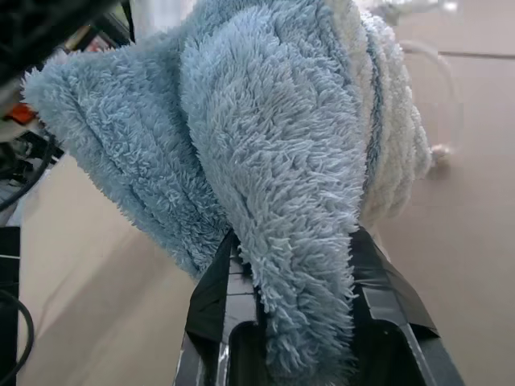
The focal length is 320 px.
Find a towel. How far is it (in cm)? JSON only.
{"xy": [242, 120], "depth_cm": 6.6}
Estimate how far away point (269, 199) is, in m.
0.061
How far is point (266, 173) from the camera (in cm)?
6.2
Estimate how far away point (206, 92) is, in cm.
7.1
